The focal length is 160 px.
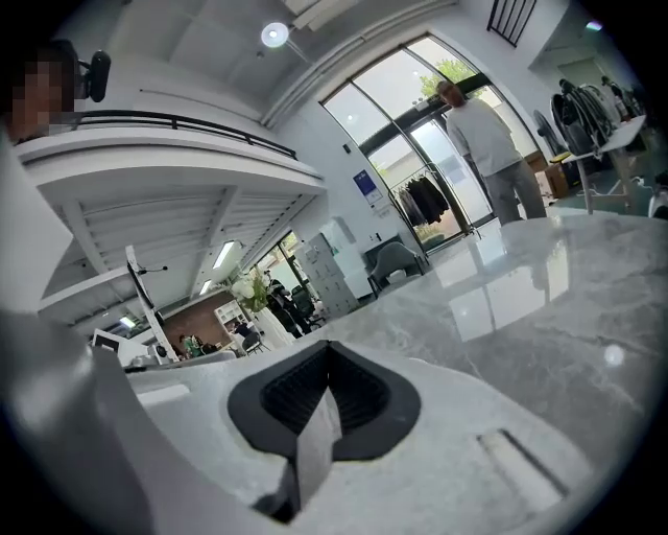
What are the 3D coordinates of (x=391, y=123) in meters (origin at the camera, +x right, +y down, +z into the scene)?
(1.233, -2.862, 2.458)

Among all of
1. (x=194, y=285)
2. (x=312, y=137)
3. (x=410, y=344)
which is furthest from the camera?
(x=194, y=285)

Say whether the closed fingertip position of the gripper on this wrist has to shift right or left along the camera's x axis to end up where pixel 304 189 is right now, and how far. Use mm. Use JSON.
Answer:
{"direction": "left", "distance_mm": 499}

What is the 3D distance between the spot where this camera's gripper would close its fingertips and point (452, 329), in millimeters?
301

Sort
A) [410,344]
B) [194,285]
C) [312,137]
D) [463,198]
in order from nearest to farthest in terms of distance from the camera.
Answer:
[410,344]
[463,198]
[312,137]
[194,285]

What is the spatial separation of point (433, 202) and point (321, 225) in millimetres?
2332

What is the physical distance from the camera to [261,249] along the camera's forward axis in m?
4.67

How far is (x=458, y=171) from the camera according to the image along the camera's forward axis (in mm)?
2251

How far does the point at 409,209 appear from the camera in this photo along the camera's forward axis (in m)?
2.59

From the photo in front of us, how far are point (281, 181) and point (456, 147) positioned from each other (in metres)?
2.20

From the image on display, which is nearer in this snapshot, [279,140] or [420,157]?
[420,157]

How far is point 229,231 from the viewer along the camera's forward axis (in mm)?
3071

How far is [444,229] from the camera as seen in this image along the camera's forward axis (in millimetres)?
2730

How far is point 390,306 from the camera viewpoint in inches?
20.02

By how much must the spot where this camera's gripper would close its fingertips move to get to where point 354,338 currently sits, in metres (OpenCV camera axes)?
(0.078, 0.172, 0.349)

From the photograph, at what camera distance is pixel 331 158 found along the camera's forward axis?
3022 mm

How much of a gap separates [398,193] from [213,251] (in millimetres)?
4292

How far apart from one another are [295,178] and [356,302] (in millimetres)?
2671

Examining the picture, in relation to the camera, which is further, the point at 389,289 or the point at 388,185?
the point at 388,185

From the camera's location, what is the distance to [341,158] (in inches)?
115.50

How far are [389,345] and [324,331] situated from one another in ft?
1.13

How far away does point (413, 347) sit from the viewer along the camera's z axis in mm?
284

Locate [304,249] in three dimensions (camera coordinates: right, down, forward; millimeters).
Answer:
(-612, -349, 3528)

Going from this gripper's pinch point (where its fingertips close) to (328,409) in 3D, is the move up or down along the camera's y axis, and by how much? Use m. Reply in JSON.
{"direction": "down", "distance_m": 0.230}

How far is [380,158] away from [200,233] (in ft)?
12.84

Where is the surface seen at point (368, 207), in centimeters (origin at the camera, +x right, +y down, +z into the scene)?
(74.9, -113.8, 299.1)

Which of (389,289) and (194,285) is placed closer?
(389,289)
